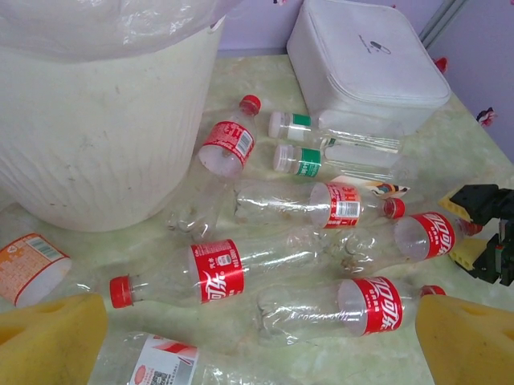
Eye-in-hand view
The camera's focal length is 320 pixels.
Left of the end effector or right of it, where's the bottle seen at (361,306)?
The bottle seen at (361,306)? right.
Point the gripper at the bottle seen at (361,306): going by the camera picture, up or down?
Move the hand down.
